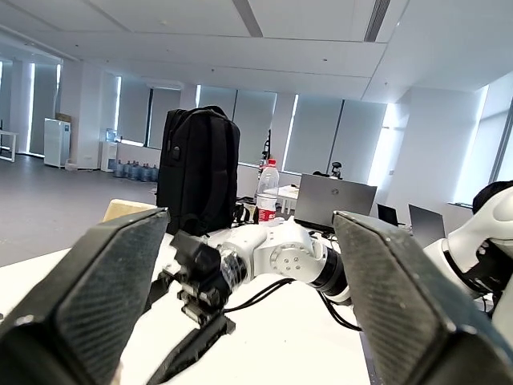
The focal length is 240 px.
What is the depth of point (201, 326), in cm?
24.3
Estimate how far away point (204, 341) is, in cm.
23.4
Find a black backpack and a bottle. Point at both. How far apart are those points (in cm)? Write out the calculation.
Black backpack: at (196, 186), depth ≈ 77.0 cm
Bottle: at (269, 178), depth ≈ 91.3 cm
Difference across the image ≈ 24.3 cm
Depth difference = 91.3 - 77.0 = 14.3 cm
Total distance = √(difference across the image² + depth difference²) = √(24.3² + 14.3²) = 28.2 cm
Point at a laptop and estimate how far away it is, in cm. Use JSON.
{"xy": [323, 196], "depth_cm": 116.6}
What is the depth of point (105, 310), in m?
0.061
